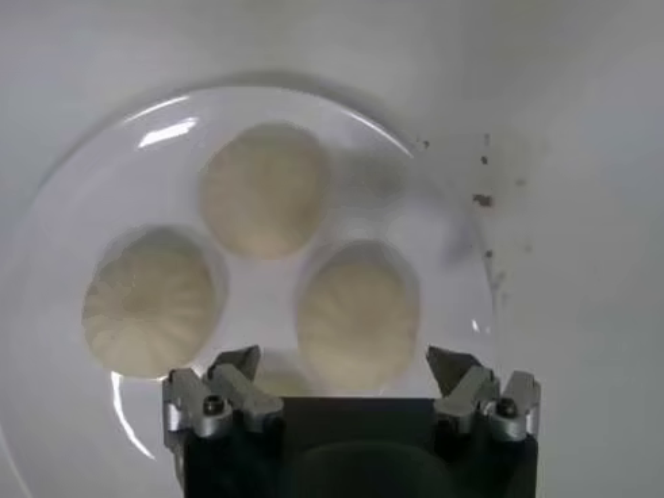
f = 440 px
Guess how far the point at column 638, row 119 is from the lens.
Maybe 30.7 cm.

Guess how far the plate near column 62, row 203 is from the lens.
Maybe 26.9 cm.

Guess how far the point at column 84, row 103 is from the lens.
Maybe 27.6 cm.

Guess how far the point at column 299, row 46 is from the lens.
Maybe 28.8 cm.

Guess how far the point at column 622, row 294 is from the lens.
Maybe 30.4 cm.

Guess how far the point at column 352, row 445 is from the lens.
Maybe 13.7 cm.

